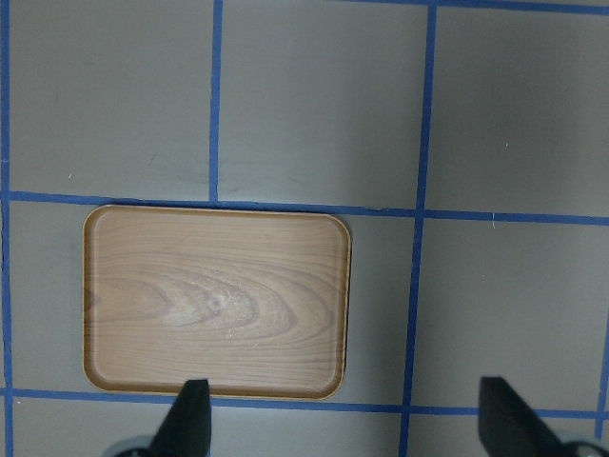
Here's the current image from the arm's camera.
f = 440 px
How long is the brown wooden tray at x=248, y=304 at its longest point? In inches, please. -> 12.4
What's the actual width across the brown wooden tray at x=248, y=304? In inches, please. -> 8.3
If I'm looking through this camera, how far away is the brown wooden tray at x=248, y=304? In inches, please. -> 20.8
